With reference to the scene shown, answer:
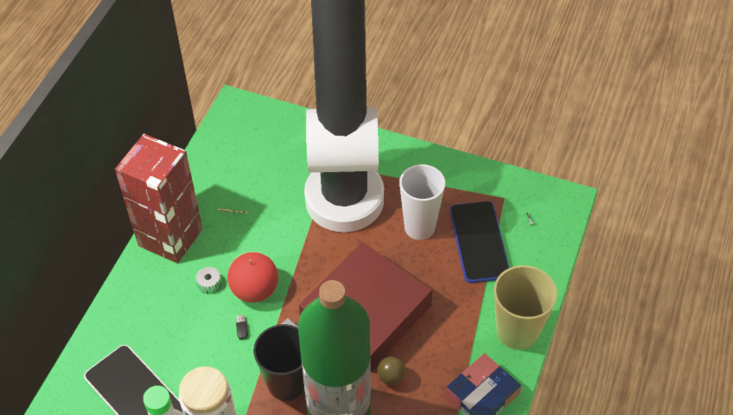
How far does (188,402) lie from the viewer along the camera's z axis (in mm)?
1403

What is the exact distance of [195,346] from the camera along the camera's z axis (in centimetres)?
161.7

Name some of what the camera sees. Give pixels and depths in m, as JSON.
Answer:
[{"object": "box", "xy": [160, 197], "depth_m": 1.567}, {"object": "jar", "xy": [206, 393], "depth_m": 1.410}]

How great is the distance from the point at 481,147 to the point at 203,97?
795mm

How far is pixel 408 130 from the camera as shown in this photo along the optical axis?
3073mm

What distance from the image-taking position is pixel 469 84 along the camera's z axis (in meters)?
3.173

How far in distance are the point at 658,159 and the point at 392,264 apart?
156.8cm

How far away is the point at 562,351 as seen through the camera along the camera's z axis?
2661 mm

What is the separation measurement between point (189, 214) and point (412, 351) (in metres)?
0.391

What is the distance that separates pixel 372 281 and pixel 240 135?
388 mm

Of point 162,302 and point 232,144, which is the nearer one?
point 162,302

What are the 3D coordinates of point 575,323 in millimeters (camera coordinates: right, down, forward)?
(505, 281, 2706)

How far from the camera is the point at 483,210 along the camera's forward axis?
5.731 feet

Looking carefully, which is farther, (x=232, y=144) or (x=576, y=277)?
(x=576, y=277)

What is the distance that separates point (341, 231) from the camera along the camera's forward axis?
68.03 inches

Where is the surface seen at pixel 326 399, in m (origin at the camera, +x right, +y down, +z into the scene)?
(-0.052, 0.247, 1.435)

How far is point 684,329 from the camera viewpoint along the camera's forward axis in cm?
269.4

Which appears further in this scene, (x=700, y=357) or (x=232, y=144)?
(x=700, y=357)
